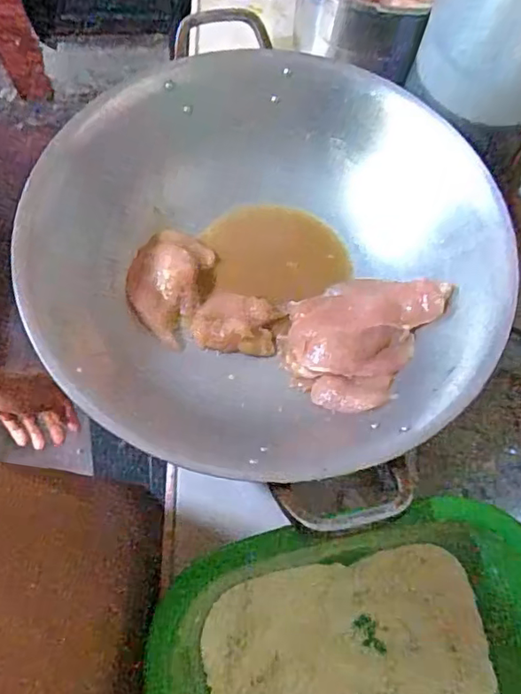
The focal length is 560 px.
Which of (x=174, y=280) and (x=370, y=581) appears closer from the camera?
(x=370, y=581)

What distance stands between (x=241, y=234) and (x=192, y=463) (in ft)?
0.967

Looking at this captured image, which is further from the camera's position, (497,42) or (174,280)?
(174,280)

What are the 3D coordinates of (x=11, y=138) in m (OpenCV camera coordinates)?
(-0.824, -0.689, 1.839)

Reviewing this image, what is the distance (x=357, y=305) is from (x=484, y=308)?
0.390ft

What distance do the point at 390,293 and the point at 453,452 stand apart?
16.9cm

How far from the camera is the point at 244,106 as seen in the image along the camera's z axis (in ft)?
1.969

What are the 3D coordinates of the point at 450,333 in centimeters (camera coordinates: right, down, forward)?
(17.7, -1.3, 51.8)

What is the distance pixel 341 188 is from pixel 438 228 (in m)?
0.121

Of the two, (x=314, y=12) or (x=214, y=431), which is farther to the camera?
(x=314, y=12)

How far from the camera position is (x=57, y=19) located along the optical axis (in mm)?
1473

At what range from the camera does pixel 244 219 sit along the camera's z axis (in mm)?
620

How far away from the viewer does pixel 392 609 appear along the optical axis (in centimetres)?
50.2

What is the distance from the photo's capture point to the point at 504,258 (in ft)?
1.639

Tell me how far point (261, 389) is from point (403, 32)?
0.402 m

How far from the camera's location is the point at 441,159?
0.545 meters

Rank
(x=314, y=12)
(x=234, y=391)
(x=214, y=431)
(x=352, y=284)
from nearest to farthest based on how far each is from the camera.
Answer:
1. (x=214, y=431)
2. (x=234, y=391)
3. (x=352, y=284)
4. (x=314, y=12)

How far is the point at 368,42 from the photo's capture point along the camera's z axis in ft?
2.025

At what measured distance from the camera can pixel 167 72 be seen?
1.867 feet

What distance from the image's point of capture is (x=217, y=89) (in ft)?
1.933

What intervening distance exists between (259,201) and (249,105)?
0.329 ft

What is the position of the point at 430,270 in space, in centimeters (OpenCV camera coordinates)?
(17.0, -7.7, 55.7)

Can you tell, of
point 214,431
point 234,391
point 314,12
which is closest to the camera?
point 214,431
